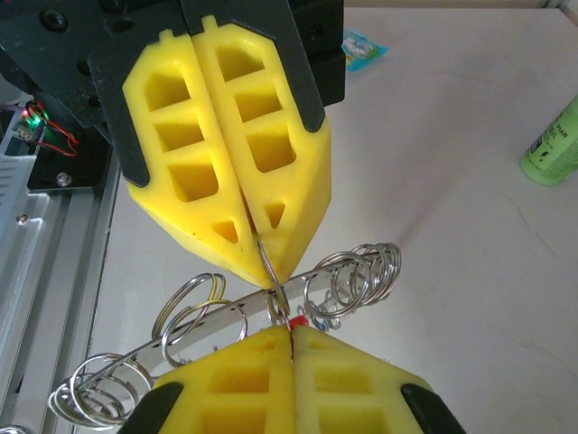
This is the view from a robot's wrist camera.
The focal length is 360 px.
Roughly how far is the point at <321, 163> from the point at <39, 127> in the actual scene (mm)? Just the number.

386

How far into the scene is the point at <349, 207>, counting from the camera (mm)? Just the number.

358

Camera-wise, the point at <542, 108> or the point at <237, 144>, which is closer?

point at <237, 144>

